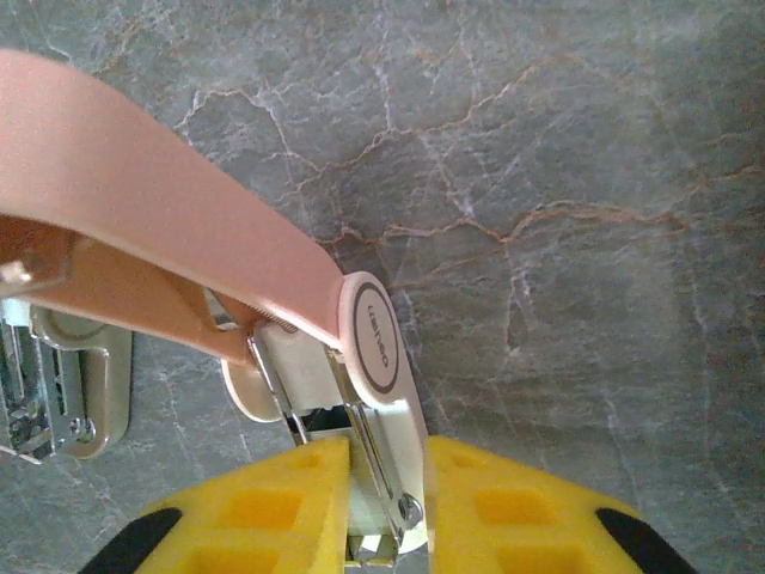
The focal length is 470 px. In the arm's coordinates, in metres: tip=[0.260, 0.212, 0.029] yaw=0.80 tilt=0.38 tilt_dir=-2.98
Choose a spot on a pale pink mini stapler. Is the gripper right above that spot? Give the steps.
Pale pink mini stapler: pixel (128, 236)
Spot straight below the gripper: (389, 458)
Offset right in the image ≈ -0.012 m
Offset up in the image ≈ 0.050 m
Image right, in the arm's axes = (cos(yaw), sin(yaw)) = (cos(0.80), sin(0.80)) = (0.697, 0.717)
Image up, in the arm's axes = (-sin(yaw), cos(yaw)) = (-0.717, 0.697)
Move = offset right × image right + offset up × image up = -0.012 × (0.697, 0.717) + 0.050 × (-0.717, 0.697) = (-0.044, 0.026) m
Target = tip + move = (0.260, 0.212) + (-0.044, 0.026) = (0.216, 0.238) m
Distance to move = √((-0.044)² + 0.026²) = 0.051 m
Lined up (within 0.02 m)? 0.051 ≥ 0.02, so no
